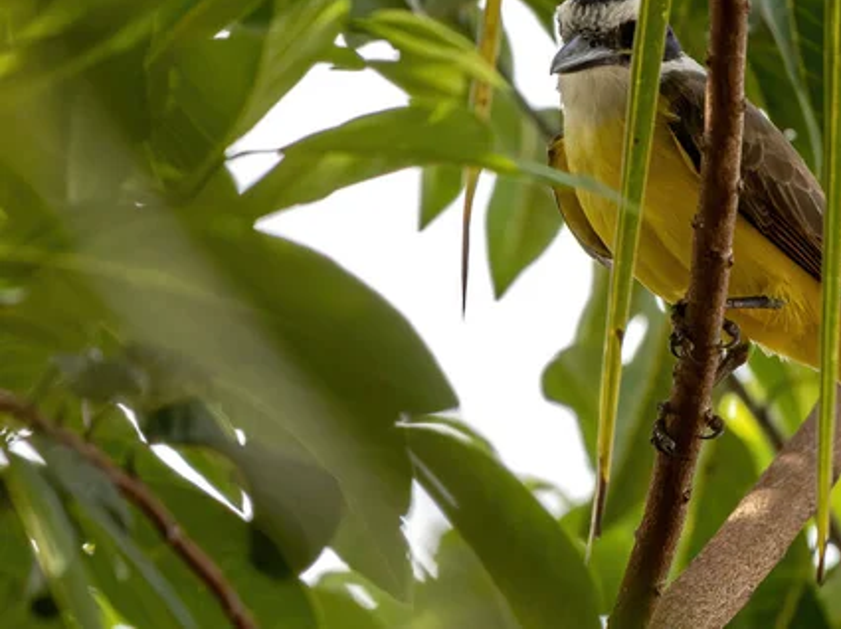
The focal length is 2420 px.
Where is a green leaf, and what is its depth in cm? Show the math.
Pixel: (278, 355)
Endpoints: (107, 212), (408, 481)
Size in the image = √((408 - 107)² + (481 - 212)²) = 404 px
Physical size ≈ 11.0 cm
Distance = focal length · physical size / size in the image = 2420 · 11.0 / 404 = 65.9 cm
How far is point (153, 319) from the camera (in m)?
0.643
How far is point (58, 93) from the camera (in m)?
0.656
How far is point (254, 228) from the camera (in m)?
0.664
